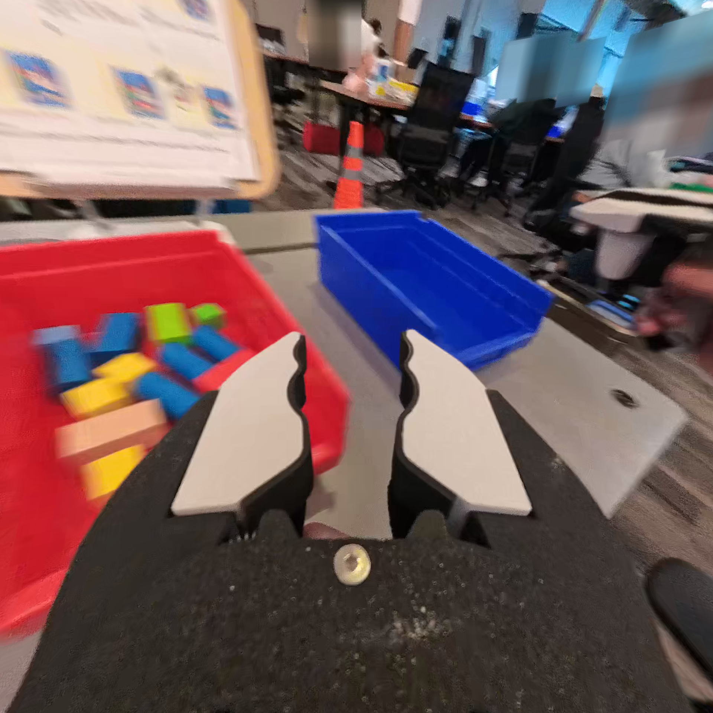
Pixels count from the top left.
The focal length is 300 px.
Report the point-to-point distance between the surface at (x=422, y=55) and the surface at (x=668, y=502). (Unit: cm) Leave out the unit.
=> 506.4
When you look at this photo, can you tell me which of the two, the surface at (x=540, y=266) or the surface at (x=78, y=267), is positioned farther away from the camera that took it?
=> surface at (x=540, y=266)
Tell me how far into the scene the surface at (x=113, y=258) sits, measured from the camera. (Unit: cm) Leave out the unit.
=> 31.2
Report the depth value at the surface at (x=668, y=502). (Unit: cm) Leave out the unit.
=> 110.0
